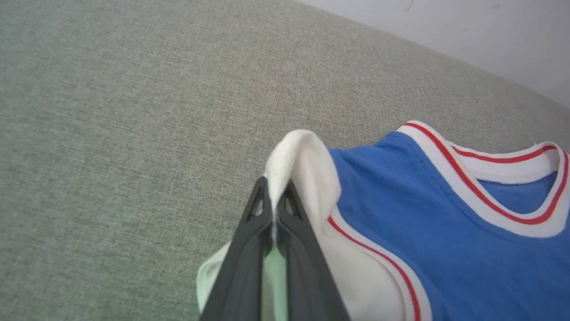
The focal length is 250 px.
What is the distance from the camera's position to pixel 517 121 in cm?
23.9

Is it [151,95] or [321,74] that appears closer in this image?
[151,95]

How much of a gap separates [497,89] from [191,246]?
0.35m

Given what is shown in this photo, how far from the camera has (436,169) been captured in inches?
5.89

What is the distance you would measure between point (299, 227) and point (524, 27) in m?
0.55

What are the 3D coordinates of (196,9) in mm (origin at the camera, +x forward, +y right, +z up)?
(211, -79, 134)

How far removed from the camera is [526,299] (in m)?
0.13

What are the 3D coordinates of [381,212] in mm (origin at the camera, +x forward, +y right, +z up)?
(134, 51, -27)

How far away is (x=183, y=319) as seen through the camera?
103 millimetres

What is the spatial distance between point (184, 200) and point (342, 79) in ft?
0.49

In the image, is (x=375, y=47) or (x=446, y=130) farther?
(x=375, y=47)

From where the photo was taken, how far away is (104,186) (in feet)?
0.39

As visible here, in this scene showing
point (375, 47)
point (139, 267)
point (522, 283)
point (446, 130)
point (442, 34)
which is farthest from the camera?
point (442, 34)

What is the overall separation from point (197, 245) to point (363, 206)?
0.08 metres

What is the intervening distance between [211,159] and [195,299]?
0.215 ft

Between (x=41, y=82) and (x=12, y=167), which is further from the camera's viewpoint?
(x=41, y=82)

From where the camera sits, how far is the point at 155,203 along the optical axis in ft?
0.39

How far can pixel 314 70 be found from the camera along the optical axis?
19.7 cm

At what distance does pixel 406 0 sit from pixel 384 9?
0.111 ft

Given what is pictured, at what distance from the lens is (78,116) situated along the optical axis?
0.13m

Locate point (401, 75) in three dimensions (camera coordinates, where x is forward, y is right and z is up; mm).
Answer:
(226, 108, 78)

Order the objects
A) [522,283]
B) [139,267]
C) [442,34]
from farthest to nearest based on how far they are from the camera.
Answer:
1. [442,34]
2. [522,283]
3. [139,267]

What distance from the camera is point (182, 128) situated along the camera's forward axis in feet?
0.46
